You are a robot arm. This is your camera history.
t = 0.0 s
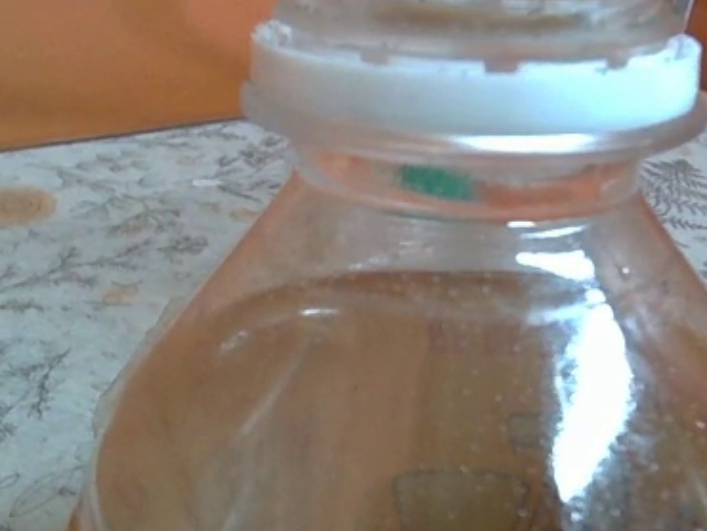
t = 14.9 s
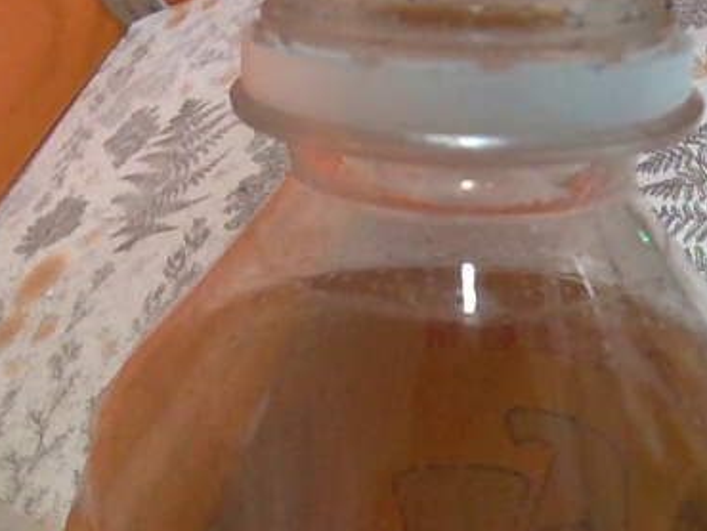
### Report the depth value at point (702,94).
30.5 cm

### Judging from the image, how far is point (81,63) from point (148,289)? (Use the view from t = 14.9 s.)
43.6 cm

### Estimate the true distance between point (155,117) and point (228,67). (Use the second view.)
6.6 cm

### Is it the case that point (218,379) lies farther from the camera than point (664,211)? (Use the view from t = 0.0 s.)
No

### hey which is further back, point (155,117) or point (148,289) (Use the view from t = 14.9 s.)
Point (155,117)

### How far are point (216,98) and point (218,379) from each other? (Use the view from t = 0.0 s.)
37.2 cm

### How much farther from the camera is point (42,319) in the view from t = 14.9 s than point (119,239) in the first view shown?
11.1 cm

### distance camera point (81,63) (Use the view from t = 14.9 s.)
77.4 cm

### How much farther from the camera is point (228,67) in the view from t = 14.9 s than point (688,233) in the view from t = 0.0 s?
16.0 cm

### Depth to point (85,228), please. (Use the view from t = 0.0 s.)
35.8 cm

